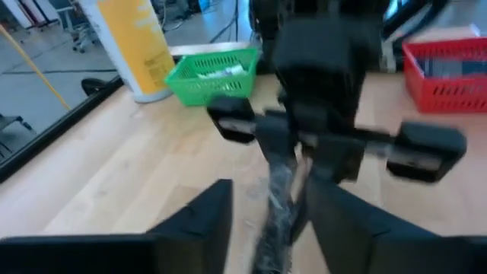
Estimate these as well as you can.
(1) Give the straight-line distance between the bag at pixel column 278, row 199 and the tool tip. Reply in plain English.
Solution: Distance from the fingertips to the bag at pixel column 278, row 199: 4.5 cm.
